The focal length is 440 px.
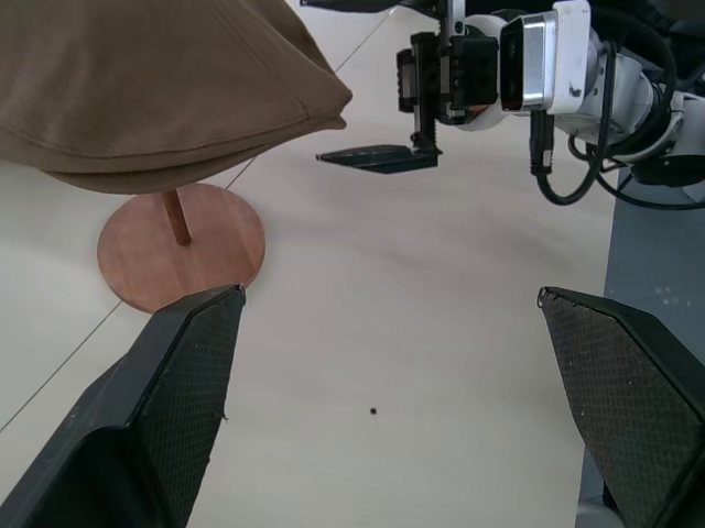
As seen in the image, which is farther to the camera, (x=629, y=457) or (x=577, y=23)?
(x=577, y=23)

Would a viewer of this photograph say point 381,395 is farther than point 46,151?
Yes

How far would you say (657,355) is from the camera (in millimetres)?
66

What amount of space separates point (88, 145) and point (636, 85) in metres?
0.346

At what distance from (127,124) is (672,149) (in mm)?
387

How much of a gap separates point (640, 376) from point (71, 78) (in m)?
0.227

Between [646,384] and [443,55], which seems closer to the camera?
[646,384]

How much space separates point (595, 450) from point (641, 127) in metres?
0.327

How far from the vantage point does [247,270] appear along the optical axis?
371 mm

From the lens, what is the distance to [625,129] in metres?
0.322

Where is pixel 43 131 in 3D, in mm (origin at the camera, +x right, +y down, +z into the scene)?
(-137, -60, 190)

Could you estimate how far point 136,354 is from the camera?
6.7 cm

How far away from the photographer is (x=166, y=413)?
65mm

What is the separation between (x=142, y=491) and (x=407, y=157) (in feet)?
0.913

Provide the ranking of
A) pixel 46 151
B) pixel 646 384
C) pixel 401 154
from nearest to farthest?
pixel 646 384, pixel 46 151, pixel 401 154

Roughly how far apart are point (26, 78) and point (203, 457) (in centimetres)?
19.5

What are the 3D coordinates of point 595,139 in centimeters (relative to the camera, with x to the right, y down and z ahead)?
(18.9, -9.9, 33.5)

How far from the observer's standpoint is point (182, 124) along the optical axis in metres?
0.203

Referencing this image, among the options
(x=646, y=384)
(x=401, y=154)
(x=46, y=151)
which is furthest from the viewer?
(x=401, y=154)

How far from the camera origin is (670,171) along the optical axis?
359mm

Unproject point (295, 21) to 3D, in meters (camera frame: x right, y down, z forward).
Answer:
(-0.031, -0.136, 0.238)

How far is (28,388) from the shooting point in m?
0.302

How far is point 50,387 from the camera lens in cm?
30.4
